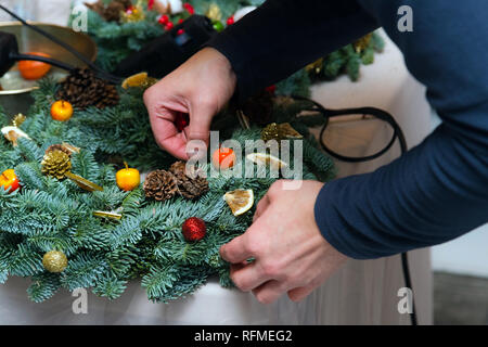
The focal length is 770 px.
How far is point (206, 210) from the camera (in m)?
0.96
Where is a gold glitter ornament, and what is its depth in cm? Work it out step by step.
Location: (279, 132)
Endpoints: (261, 132), (298, 132)
Apparent size = 298 - 261 = 37 px
Actual size ~ 4.9 cm
Depth = focal length * actual size / apparent size = 770 * 4.9 / 37 = 102.0 cm
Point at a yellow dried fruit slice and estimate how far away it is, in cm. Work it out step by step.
Location: (267, 159)
Endpoints: (247, 155), (287, 165)
Apparent size = sqrt((287 - 247)**2 + (165 - 155)**2) = 41 px
Actual size ~ 5.3 cm
Depth = focal length * actual size / apparent size = 770 * 5.3 / 41 = 99.5 cm
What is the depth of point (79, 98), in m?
1.10
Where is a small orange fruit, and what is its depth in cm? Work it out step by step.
Location: (34, 67)
Endpoints: (20, 71), (49, 64)
Apparent size = sqrt((49 - 20)**2 + (71 - 64)**2) = 30 px
Actual size ~ 4.8 cm
Depth = focal length * actual size / apparent size = 770 * 4.8 / 30 = 123.2 cm
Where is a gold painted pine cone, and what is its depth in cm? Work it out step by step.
Location: (161, 185)
Endpoints: (144, 184), (177, 188)
Apparent size = sqrt((177 - 144)**2 + (188 - 184)**2) = 33 px
Actual size ~ 4.1 cm
Depth = focal length * actual size / apparent size = 770 * 4.1 / 33 = 95.7 cm
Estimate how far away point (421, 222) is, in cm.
80.3
